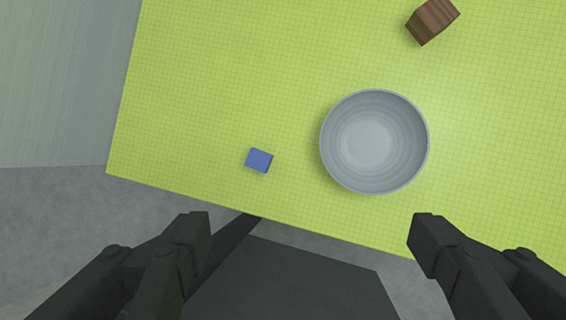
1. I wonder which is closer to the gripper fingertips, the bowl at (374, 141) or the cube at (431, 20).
the bowl
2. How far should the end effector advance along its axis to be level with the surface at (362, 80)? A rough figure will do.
332 mm
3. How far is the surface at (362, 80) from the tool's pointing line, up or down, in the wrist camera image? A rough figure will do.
16 mm up
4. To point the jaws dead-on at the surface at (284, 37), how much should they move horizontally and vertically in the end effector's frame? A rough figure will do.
9 mm to the left, then 76 mm up
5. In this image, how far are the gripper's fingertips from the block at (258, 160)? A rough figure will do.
301 mm
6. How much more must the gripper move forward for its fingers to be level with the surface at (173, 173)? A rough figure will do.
312 mm
